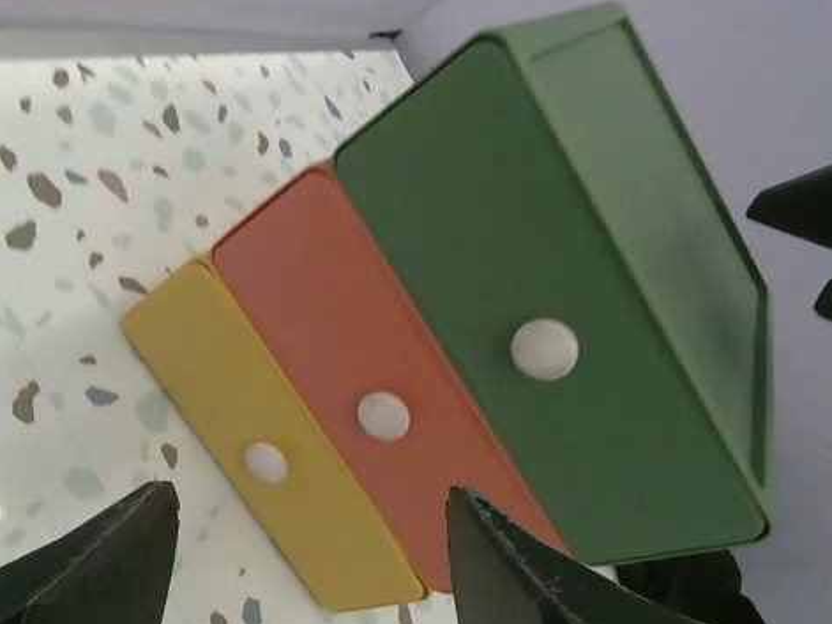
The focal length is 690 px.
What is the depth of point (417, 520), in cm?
30.3
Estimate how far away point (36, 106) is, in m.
0.343
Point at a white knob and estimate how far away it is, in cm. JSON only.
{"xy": [543, 347], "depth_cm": 22.9}
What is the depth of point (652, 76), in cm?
34.9
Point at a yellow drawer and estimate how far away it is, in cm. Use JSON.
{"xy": [189, 329], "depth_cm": 30.9}
